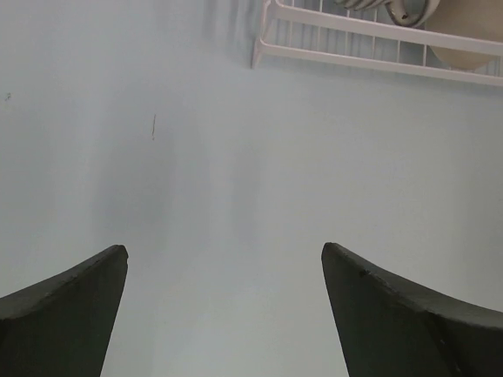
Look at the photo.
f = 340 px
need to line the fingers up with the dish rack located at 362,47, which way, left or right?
right
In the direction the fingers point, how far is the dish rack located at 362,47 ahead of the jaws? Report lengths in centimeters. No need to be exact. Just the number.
28
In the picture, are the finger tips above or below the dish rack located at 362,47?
below
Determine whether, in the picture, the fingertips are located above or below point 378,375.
above
